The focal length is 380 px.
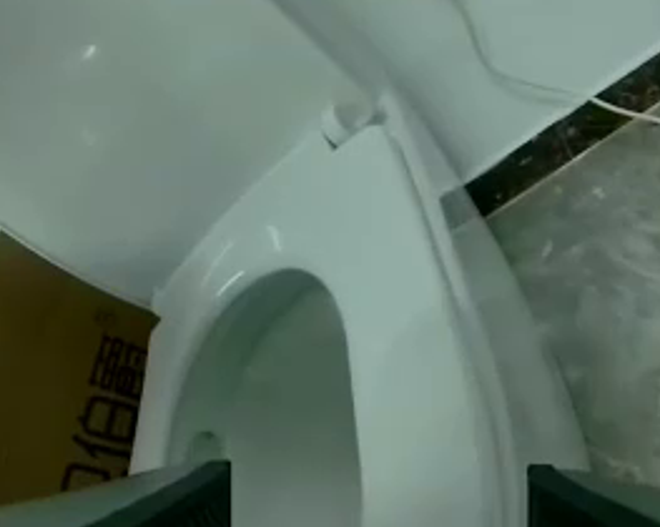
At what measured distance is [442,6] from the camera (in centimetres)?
42.7

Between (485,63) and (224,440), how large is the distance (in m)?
0.580

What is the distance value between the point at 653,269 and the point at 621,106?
0.968 feet

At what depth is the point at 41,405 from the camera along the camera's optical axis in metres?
0.370

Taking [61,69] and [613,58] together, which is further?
[613,58]

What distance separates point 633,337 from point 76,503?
0.551 meters

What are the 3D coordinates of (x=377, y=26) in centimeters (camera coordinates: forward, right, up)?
(44.8, 5.6, 30.9)

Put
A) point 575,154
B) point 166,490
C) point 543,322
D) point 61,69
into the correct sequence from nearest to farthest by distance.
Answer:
point 166,490 → point 61,69 → point 543,322 → point 575,154

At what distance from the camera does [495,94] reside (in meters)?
0.510

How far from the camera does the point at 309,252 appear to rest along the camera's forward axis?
0.247 m

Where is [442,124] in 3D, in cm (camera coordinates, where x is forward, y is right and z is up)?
(54.8, 16.9, 21.6)

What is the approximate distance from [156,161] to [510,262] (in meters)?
0.538

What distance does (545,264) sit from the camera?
1.775ft

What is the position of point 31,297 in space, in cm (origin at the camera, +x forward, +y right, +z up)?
(42.3, -38.0, -3.8)

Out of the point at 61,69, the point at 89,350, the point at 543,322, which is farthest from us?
the point at 543,322

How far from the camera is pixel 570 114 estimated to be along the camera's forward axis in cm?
52.5

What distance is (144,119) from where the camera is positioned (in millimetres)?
290

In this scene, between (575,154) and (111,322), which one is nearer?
(111,322)

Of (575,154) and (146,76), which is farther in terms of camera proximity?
(575,154)

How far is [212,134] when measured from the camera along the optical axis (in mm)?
299

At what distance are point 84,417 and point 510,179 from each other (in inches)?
28.73

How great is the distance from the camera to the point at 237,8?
236 mm

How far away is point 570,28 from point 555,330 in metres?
0.439
